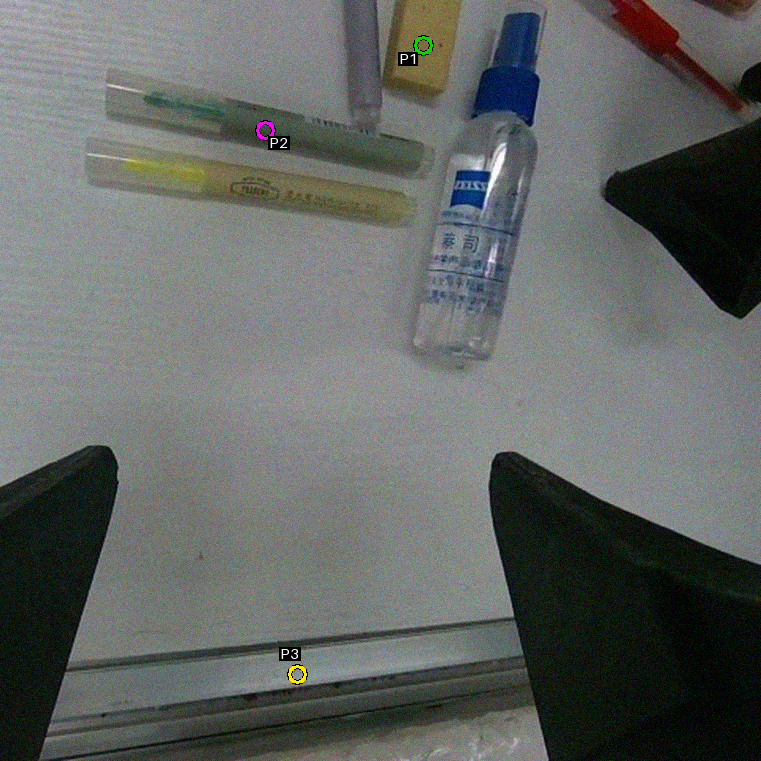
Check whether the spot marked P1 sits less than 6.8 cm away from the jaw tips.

No.

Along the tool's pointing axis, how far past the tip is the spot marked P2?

12.4 cm.

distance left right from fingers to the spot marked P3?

0.5 cm left.

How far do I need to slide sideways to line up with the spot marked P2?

1.5 cm left.

